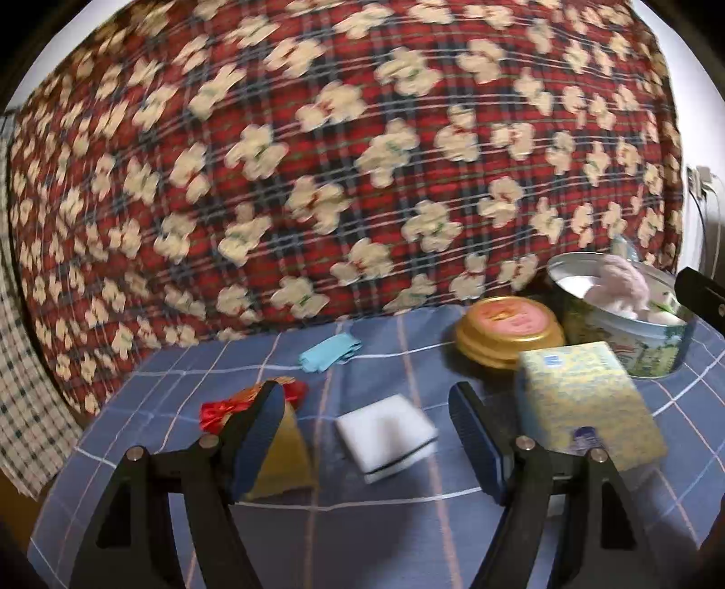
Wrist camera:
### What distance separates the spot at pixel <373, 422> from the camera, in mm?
194 mm, roughly.

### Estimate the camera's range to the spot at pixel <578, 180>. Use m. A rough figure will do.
I'd estimate 0.32 m.

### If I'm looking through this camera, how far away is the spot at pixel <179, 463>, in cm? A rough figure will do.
6 cm, roughly.

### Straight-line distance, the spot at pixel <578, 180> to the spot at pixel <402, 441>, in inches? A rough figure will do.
They're about 19 in apart.

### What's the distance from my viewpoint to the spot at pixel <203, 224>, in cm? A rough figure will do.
Depth: 31 cm.

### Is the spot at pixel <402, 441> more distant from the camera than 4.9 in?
yes

